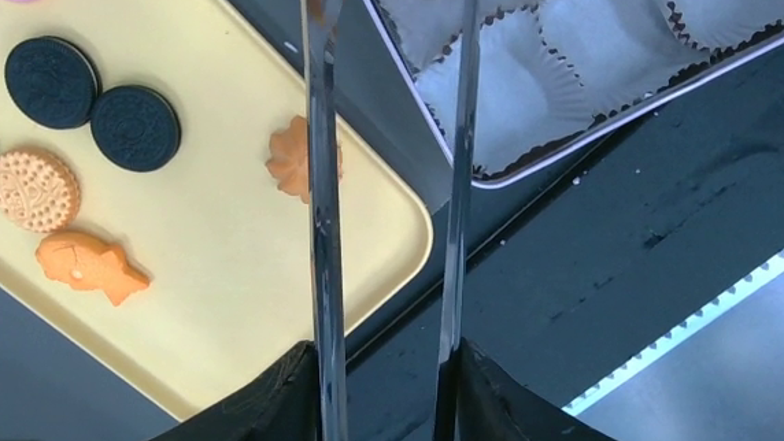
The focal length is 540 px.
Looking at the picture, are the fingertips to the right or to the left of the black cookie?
right

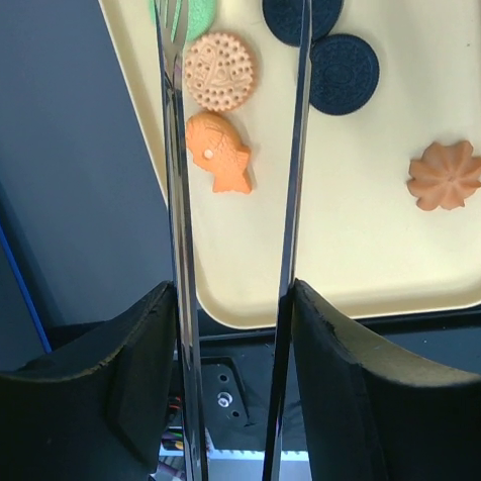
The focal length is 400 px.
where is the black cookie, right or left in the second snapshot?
right

